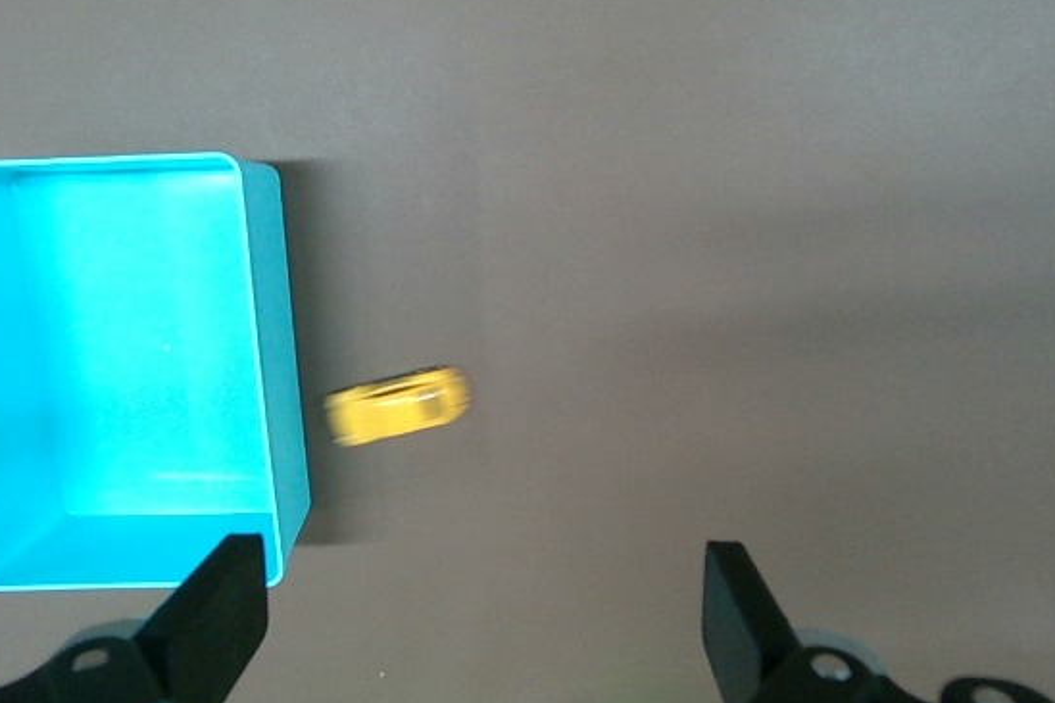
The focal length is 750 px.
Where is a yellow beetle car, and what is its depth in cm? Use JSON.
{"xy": [400, 404], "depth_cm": 61.9}
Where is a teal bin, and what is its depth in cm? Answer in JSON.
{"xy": [106, 302], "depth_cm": 61.9}
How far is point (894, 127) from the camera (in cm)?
58.2
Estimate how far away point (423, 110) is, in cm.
58.4
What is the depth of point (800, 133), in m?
0.584
